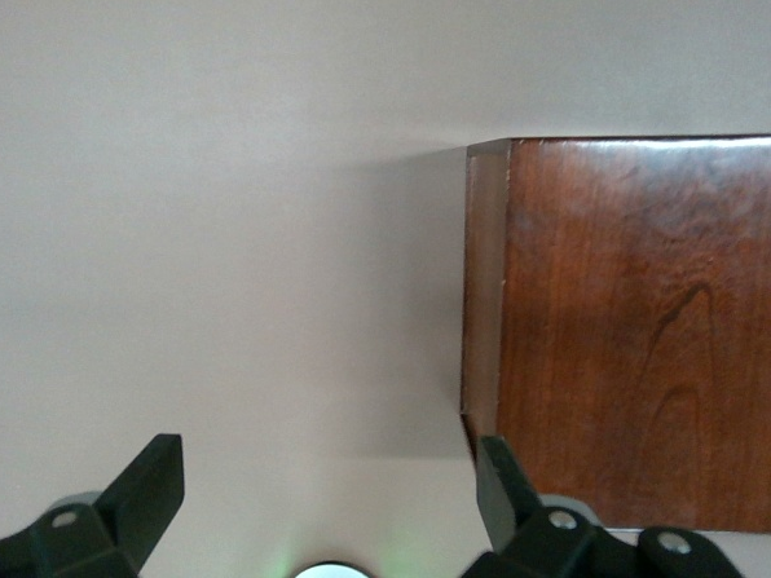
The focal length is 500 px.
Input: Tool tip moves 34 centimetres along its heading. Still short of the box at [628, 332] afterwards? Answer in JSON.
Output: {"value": false}
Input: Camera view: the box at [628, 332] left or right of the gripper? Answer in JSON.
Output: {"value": "right"}
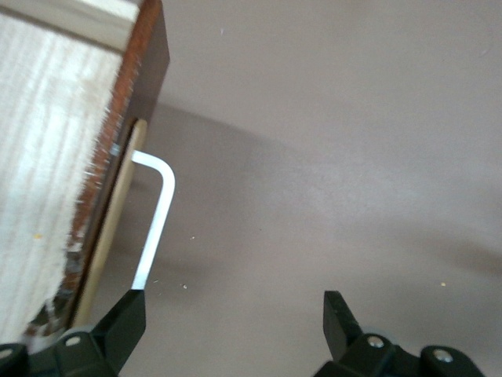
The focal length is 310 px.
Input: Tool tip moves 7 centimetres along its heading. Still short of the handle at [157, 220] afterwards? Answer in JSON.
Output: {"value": false}
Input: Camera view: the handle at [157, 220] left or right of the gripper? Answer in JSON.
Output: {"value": "left"}
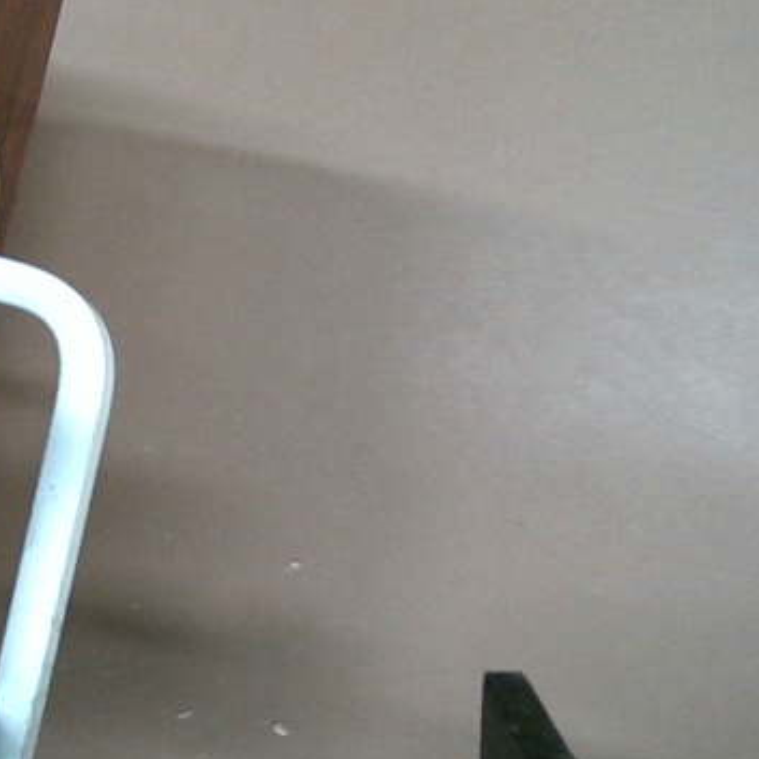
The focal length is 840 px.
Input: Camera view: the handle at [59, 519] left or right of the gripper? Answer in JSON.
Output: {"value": "left"}
